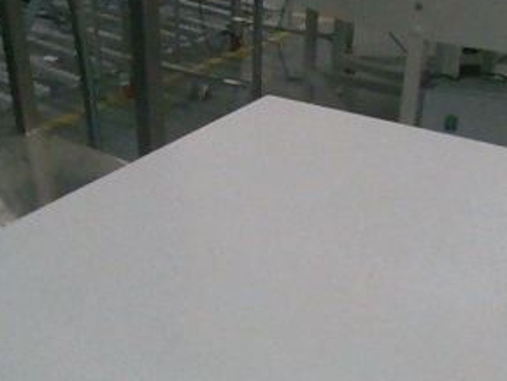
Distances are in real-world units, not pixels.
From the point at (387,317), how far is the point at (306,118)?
~40.7 centimeters
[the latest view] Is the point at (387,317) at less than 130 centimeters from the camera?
Yes
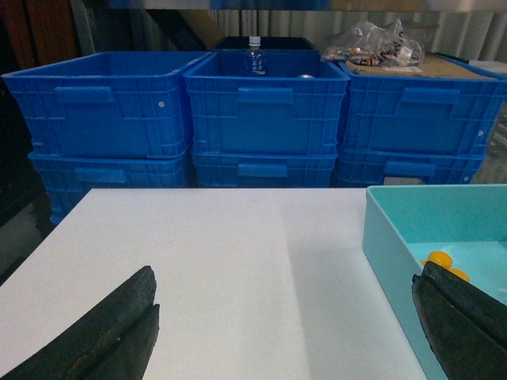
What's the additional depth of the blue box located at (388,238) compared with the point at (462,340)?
Depth difference is 29.7 centimeters.
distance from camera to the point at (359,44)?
Its depth is about 78.2 centimeters.
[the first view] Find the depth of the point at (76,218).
67.4 centimeters or so.
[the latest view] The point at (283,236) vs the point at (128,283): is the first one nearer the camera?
No
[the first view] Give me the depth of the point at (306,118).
Estimated at 90.2 centimeters.
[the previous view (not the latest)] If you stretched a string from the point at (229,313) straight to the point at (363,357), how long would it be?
About 10.9 centimeters.
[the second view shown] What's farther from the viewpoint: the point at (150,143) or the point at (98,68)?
The point at (98,68) is further.
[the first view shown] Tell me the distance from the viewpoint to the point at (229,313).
Roughly 54.4 centimeters.
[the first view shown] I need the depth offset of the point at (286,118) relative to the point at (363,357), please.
The point at (286,118) sits 40.3 centimeters further back.
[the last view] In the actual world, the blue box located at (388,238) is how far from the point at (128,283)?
approx 34.5 centimeters
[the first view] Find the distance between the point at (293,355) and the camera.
The depth is 50.0 centimeters.
